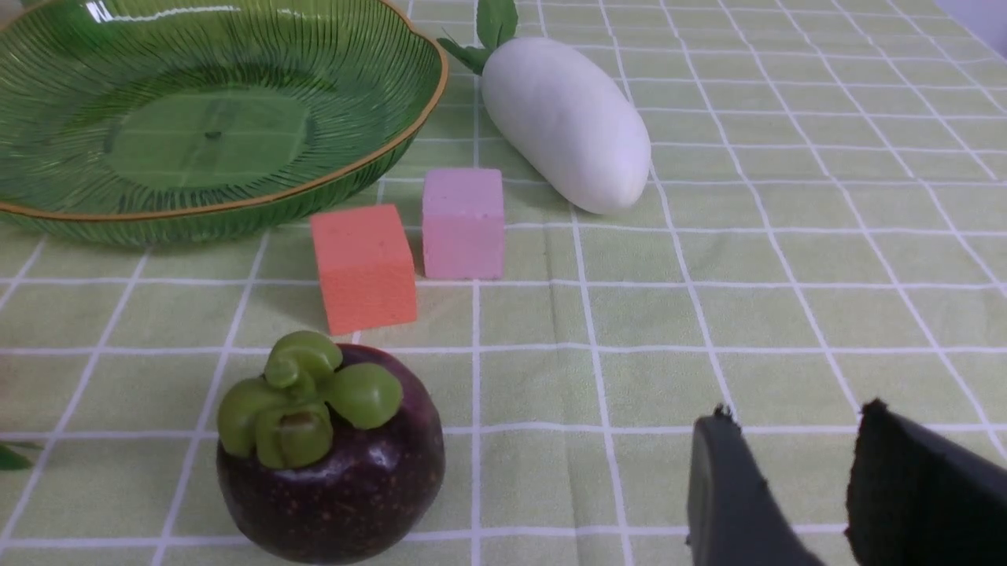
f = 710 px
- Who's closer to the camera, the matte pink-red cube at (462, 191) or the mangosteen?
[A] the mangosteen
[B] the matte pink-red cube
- [A] the mangosteen
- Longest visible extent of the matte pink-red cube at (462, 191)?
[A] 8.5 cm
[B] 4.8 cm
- [B] 4.8 cm
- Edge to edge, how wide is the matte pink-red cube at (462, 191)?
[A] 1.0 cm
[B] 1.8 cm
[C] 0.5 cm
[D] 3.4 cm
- [D] 3.4 cm
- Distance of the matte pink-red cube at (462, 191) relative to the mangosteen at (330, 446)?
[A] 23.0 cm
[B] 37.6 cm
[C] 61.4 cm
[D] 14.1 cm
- [D] 14.1 cm
